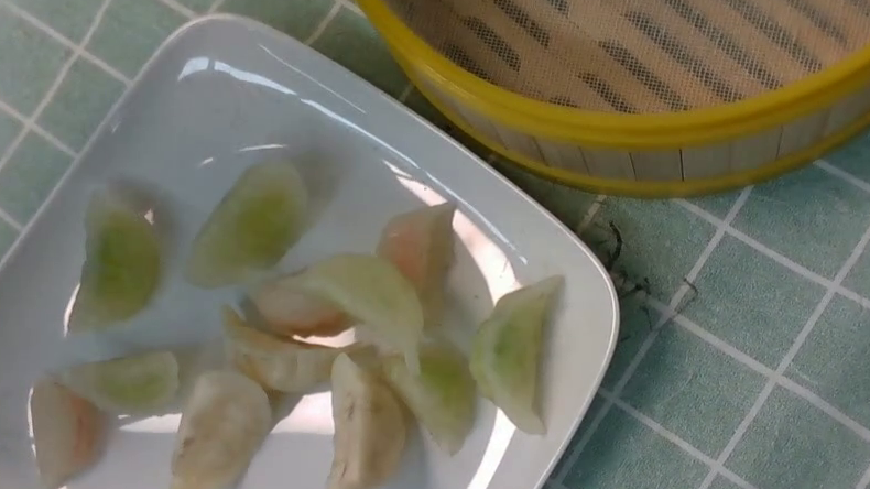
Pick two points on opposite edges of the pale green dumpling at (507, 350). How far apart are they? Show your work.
True size: about 2.6 cm
Edge pixels: (472, 346), (541, 354)
Size in the image = sqrt((541 - 472)^2 + (354 - 346)^2) = 69 px
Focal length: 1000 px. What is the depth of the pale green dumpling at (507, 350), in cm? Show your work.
Depth = focal length * true size / size in the image = 1000 * 2.6 / 69 = 37.7 cm
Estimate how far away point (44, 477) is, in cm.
41.0
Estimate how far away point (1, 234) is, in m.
0.445
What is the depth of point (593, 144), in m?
0.337
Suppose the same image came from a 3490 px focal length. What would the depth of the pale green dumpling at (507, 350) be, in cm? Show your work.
Depth = focal length * true size / size in the image = 3490 * 2.6 / 69 = 131.5 cm
